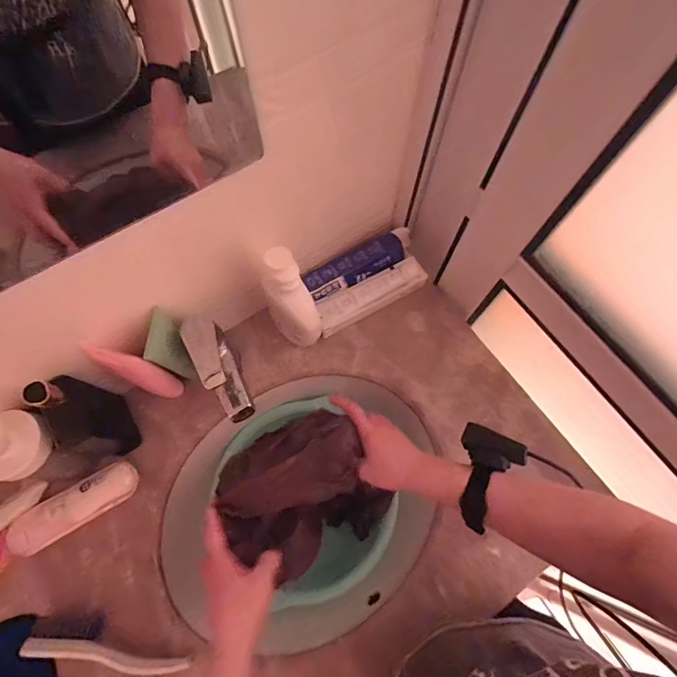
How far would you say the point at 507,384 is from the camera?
0.62 m

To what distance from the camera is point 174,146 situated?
68.2 centimetres

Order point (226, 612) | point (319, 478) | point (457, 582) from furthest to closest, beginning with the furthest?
point (457, 582), point (319, 478), point (226, 612)

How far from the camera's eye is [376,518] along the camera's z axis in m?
0.58

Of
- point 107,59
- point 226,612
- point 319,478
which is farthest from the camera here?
point 107,59

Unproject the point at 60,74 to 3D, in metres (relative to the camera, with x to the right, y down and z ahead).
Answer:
(-0.470, -0.445, 0.659)

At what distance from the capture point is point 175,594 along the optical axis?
57.6 centimetres

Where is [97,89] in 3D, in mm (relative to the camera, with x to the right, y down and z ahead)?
(-443, -457, 716)

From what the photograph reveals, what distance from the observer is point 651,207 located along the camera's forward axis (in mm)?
335

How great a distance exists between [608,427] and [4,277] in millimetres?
1007

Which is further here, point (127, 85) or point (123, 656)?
point (127, 85)

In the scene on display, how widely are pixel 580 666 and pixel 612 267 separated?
0.36m

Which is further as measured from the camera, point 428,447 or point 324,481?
point 428,447

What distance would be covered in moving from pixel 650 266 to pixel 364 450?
0.36 m

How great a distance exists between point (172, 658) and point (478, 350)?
1.949 ft

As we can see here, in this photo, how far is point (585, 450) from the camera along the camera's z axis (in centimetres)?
56.9

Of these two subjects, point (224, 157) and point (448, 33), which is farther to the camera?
point (224, 157)

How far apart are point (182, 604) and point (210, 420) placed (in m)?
0.27

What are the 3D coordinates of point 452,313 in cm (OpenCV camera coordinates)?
(19.3, -4.3, 65.9)

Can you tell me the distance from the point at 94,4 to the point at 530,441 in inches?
40.07

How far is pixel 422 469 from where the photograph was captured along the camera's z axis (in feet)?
1.50

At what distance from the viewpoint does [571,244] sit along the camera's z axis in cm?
44.3

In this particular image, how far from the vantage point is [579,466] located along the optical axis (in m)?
0.58
